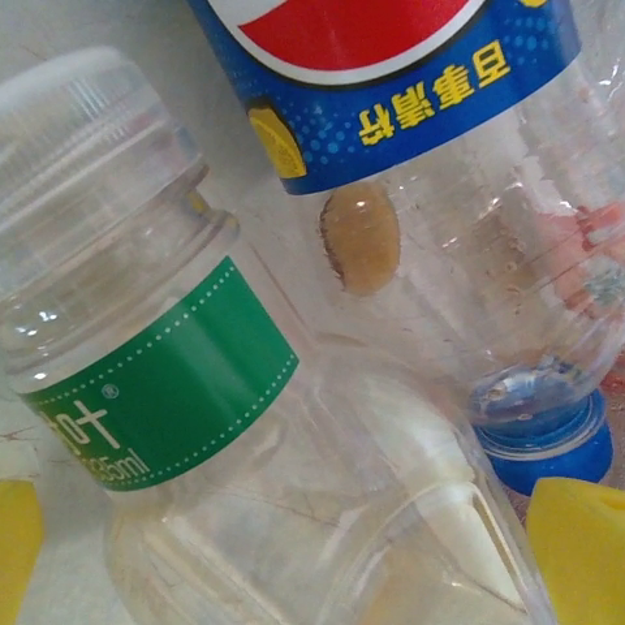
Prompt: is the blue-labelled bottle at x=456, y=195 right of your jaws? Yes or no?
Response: yes

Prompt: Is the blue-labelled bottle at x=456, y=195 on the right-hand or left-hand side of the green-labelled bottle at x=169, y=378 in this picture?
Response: right

